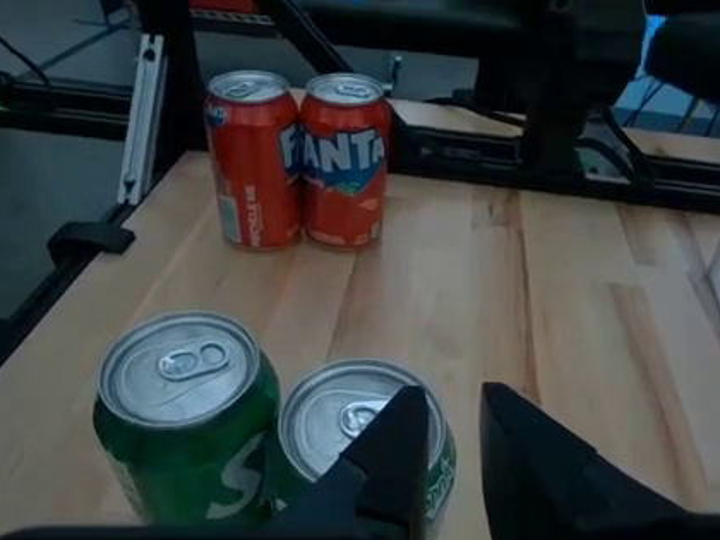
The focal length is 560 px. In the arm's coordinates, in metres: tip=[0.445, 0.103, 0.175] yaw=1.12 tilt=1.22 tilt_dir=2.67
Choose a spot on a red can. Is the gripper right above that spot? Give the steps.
Red can: pixel (252, 129)
Where the gripper would land: below the picture
Offset right in the picture ≈ -0.100 m
Offset up in the picture ≈ 0.298 m
Picture right, in the arm's axes = (cos(yaw), sin(yaw)) = (cos(1.12), sin(1.12)) = (0.436, 0.900)
Picture up, in the arm's axes = (-sin(yaw), cos(yaw)) = (-0.900, 0.436)
Move = offset right × picture right + offset up × picture up = -0.100 × (0.436, 0.900) + 0.298 × (-0.900, 0.436) = (-0.312, 0.040) m
Goal = tip + move = (0.445, 0.103) + (-0.312, 0.040) = (0.133, 0.143) m
Distance to move = √((-0.312)² + 0.040²) = 0.315 m
Lined up (within 0.02 m)? 0.315 ≥ 0.02, so no
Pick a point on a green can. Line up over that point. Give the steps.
Green can: pixel (336, 402)
Where the gripper would land: below the picture
Offset right in the picture ≈ -0.025 m
Offset up in the picture ≈ 0.051 m
Picture right, in the arm's axes = (cos(yaw), sin(yaw)) = (cos(1.12), sin(1.12)) = (0.436, 0.900)
Picture up, in the arm's axes = (-sin(yaw), cos(yaw)) = (-0.900, 0.436)
Move = offset right × picture right + offset up × picture up = -0.025 × (0.436, 0.900) + 0.051 × (-0.900, 0.436) = (-0.057, 0.000) m
Goal = tip + move = (0.445, 0.103) + (-0.057, 0.000) = (0.388, 0.103) m
Distance to move = √((-0.057)² + 0.000²) = 0.057 m
Lined up to begin with (within 0.02 m)? 0.057 ≥ 0.02, so no
